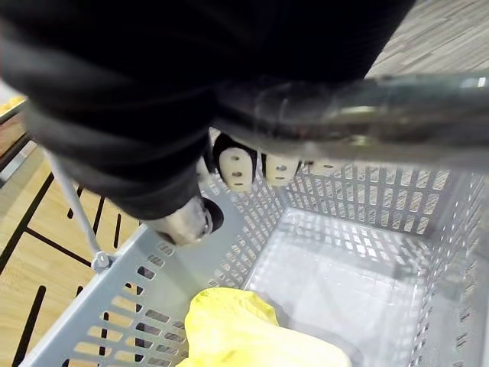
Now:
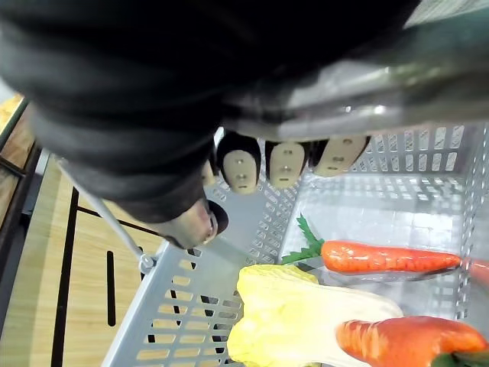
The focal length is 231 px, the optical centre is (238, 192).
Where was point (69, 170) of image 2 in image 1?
on the gripper
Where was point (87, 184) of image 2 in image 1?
on the gripper
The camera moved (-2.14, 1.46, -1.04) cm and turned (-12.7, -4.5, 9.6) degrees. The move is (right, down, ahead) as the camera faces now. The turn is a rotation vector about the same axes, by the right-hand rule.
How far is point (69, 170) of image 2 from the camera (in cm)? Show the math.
In image 1: it moves with the camera, so can't triangulate
Estimated depth ≈ 6.5 cm
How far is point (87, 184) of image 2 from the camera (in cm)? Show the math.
In image 1: it moves with the camera, so can't triangulate
Estimated depth ≈ 6.6 cm
